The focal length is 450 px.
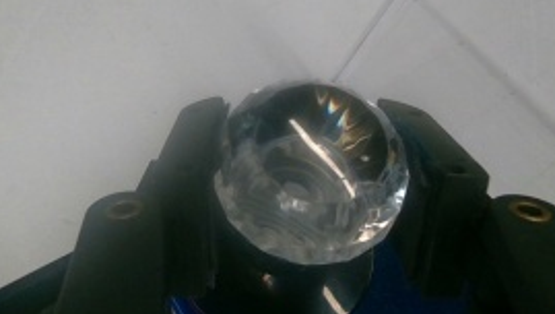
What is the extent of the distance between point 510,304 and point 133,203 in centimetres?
5.9

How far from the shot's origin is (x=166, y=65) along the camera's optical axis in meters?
0.174

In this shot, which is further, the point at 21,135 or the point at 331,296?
the point at 21,135

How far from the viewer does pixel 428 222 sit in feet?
0.275

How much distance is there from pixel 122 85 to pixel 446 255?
5.16 inches

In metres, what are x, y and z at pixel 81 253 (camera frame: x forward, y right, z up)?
(0.064, -0.028, -0.014)

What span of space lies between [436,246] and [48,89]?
0.479ft

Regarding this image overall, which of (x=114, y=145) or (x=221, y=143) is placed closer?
(x=221, y=143)

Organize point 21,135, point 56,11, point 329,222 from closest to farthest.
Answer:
1. point 329,222
2. point 21,135
3. point 56,11

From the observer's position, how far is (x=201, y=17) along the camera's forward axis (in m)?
0.186

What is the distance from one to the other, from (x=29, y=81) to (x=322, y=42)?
0.117m

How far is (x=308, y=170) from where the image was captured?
86 millimetres

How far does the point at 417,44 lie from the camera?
19.2cm

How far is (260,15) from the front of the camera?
190 mm

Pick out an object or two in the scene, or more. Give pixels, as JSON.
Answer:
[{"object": "faceted clear knob", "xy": [312, 178]}]

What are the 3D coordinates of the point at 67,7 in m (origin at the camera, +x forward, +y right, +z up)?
(0.181, -0.088, 0.063)

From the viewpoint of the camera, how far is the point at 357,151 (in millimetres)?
88

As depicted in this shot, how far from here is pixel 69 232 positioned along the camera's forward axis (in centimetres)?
14.3
